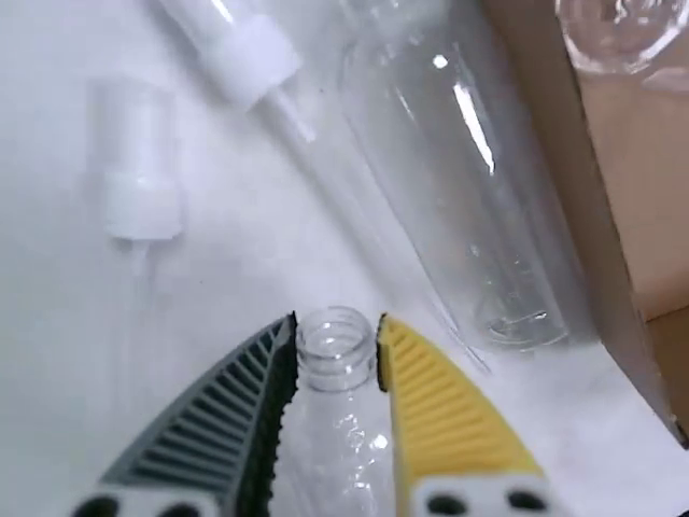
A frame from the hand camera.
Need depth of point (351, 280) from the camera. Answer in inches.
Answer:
7 inches
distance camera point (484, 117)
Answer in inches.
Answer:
6 inches
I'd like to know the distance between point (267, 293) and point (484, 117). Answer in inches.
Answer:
4 inches
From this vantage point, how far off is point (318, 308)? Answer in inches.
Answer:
7 inches
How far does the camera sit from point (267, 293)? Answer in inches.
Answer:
7 inches
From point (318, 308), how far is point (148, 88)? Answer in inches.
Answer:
4 inches
